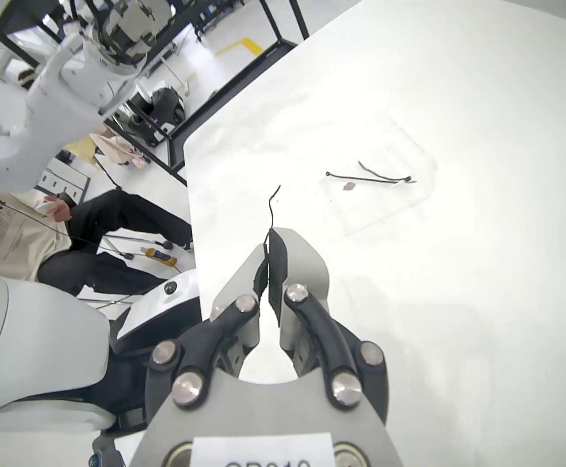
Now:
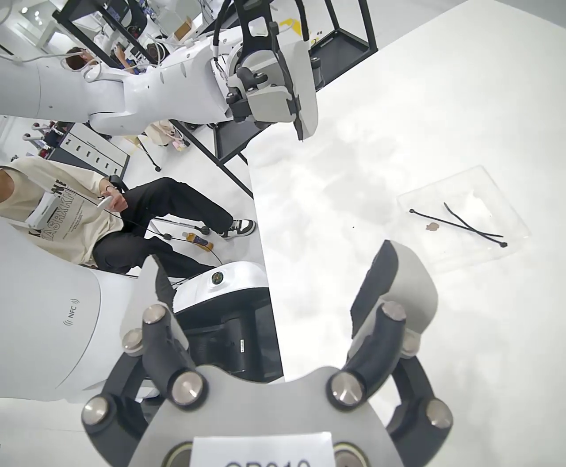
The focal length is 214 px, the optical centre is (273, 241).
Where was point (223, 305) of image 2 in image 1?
[181, 317]
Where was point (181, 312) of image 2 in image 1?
[134, 331]
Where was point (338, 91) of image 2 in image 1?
[268, 80]
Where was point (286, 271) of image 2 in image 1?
[212, 257]
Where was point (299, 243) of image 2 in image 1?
[225, 226]
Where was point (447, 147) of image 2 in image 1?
[362, 111]
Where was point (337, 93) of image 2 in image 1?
[267, 82]
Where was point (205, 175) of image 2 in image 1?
[168, 189]
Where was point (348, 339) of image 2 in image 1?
[269, 316]
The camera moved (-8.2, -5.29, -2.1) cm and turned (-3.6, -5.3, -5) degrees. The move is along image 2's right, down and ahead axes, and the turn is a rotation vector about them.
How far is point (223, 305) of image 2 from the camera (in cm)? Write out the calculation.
Same point in image 1: (181, 317)
Lens distortion: small
With the camera's turn undone = (181, 317) rotated by (3.6, 5.3, 5) degrees = (200, 293)
Disparity in x = 200 − 223 = -23 px
Pixels from centre = 200 − 273 = -73 px
Depth = (focal length × move right − pixels from centre × move ahead) / disparity = (214 × (-8.2) − (-73) × (-2.1)) / (-23) = (-1754.8 − 153.3) / (-23) = -1908.1 / (-23) = 83.0 cm
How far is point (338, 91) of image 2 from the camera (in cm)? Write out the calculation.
Same point in image 1: (268, 80)
Lens distortion: too large to triangulate
Depth by eye ≈ 44.4 cm
